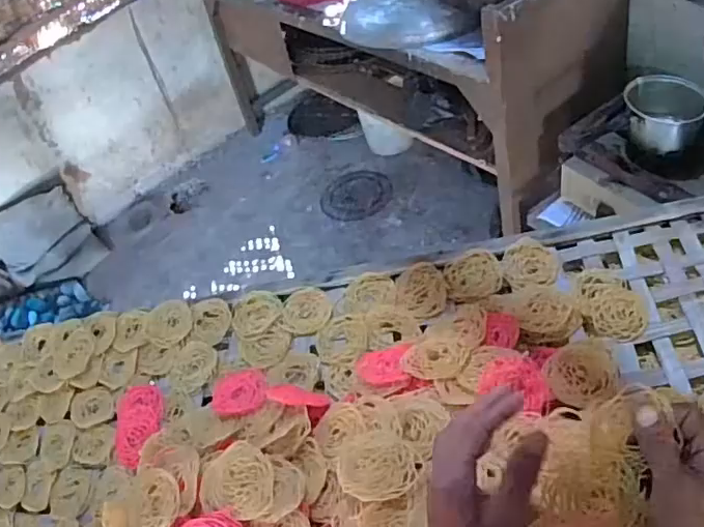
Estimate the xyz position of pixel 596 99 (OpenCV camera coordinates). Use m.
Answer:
(0.601, -0.413, 1.469)

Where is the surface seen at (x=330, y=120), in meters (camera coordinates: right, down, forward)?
(-0.098, -0.546, 2.449)

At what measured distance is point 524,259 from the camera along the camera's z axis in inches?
27.77

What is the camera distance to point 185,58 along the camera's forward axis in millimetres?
2161

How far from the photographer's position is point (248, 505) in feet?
1.809

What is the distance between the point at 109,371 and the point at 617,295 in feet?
2.007

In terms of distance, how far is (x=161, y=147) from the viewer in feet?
7.792

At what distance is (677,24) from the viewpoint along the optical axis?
136.0 cm

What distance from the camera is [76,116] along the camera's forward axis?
2.043m

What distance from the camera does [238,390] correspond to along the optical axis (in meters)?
0.675

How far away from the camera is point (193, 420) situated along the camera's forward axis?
0.665 meters

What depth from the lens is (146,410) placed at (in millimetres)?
685

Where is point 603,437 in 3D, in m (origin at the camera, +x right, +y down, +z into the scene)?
(0.163, 0.121, 0.395)
